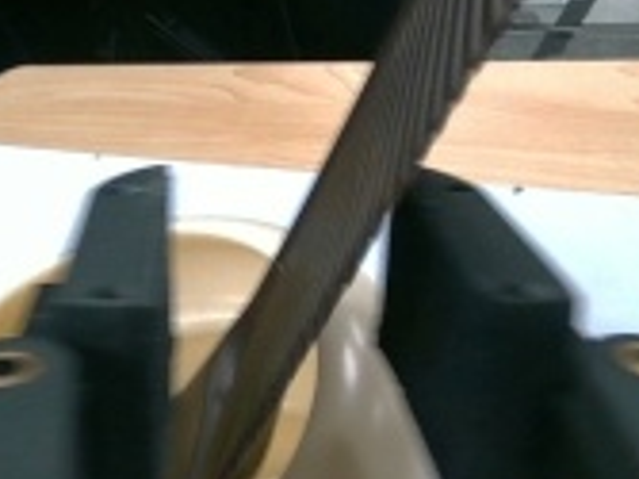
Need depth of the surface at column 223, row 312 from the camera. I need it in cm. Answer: 16.6cm
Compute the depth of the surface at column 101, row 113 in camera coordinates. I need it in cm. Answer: 45.6cm
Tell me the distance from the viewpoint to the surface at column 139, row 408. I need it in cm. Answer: 8.0cm
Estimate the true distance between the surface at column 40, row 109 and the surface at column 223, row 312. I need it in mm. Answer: 365mm
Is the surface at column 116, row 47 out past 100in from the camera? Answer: No
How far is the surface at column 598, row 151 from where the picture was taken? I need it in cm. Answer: 31.4cm
